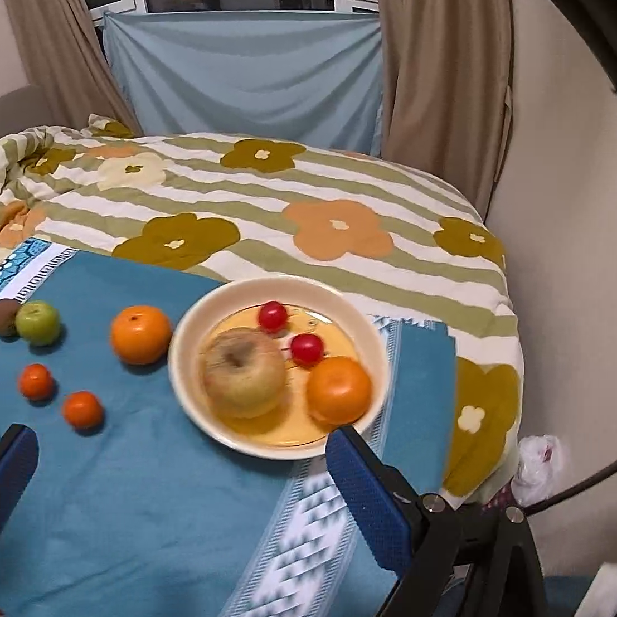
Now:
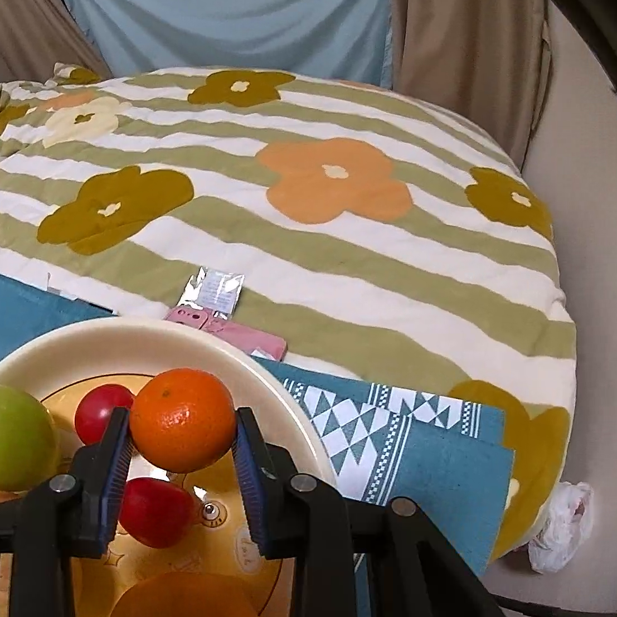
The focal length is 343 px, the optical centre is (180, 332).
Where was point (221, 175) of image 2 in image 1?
[258, 224]
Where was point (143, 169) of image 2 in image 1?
[198, 216]
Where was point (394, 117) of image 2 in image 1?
[382, 181]
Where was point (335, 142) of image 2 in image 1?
[338, 203]
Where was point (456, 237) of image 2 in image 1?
[425, 267]
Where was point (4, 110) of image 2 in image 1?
[49, 151]
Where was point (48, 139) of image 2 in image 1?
[101, 183]
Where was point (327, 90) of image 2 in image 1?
[330, 160]
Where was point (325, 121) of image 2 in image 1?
[330, 186]
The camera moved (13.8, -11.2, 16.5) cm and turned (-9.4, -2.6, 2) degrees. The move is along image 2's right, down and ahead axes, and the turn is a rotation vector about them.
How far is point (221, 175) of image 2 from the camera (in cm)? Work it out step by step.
In image 1: (258, 224)
Lens distortion: too large to triangulate
Estimated depth ≈ 55.0 cm
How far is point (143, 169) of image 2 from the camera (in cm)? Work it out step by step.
In image 1: (198, 216)
Lens distortion: too large to triangulate
Estimated depth ≈ 60.5 cm
